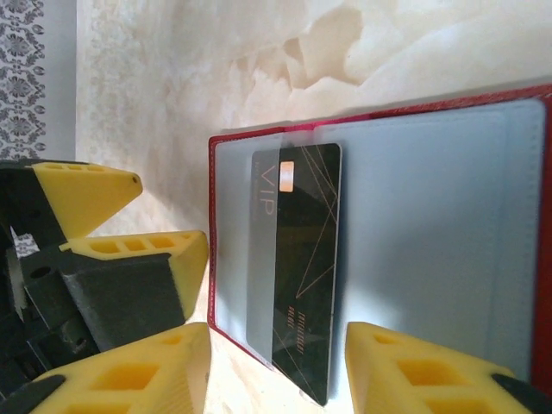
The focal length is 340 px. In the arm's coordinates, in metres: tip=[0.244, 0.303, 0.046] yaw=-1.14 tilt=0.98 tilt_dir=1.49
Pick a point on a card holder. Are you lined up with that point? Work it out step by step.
Card holder: pixel (431, 224)
Spot straight below the gripper: (356, 313)
Gap right in the image ≈ 0.025 m
Gap up in the image ≈ 0.031 m
Image right, in the arm's axes = (cos(yaw), sin(yaw)) = (cos(-1.14), sin(-1.14)) = (0.418, -0.909)
Image up, in the arm's axes = (-sin(yaw), cos(yaw)) = (0.909, 0.418)
Move = gap right × image right + gap up × image up = 0.025 × (0.418, -0.909) + 0.031 × (0.909, 0.418) = (0.039, -0.010) m
New position = tip + move = (0.244, 0.303) + (0.039, -0.010) = (0.283, 0.293) m
Length of the move = √(0.039² + (-0.010)²) = 0.040 m
Lined up (within 0.02 m)? 0.040 ≥ 0.02, so no
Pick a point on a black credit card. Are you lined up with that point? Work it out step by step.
Black credit card: pixel (306, 259)
Spot straight below the gripper: (356, 313)
Gap right in the image ≈ -0.021 m
Gap up in the image ≈ 0.016 m
Image right, in the arm's axes = (cos(yaw), sin(yaw)) = (cos(-1.14), sin(-1.14)) = (0.418, -0.909)
Image up, in the arm's axes = (-sin(yaw), cos(yaw)) = (0.909, 0.418)
Move = gap right × image right + gap up × image up = -0.021 × (0.418, -0.909) + 0.016 × (0.909, 0.418) = (0.006, 0.026) m
New position = tip + move = (0.244, 0.303) + (0.006, 0.026) = (0.250, 0.329) m
Length of the move = √(0.006² + 0.026²) = 0.027 m
Lined up (within 0.02 m)? 0.027 ≥ 0.02, so no
